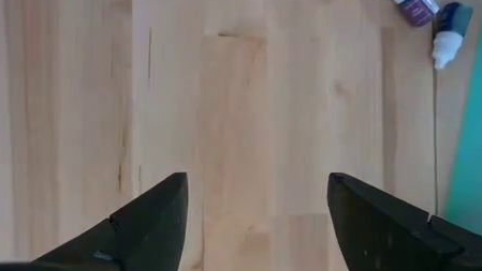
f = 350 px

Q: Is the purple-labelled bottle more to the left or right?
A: right
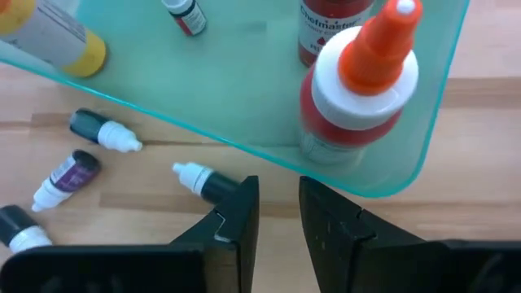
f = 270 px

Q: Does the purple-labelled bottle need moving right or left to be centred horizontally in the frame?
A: right
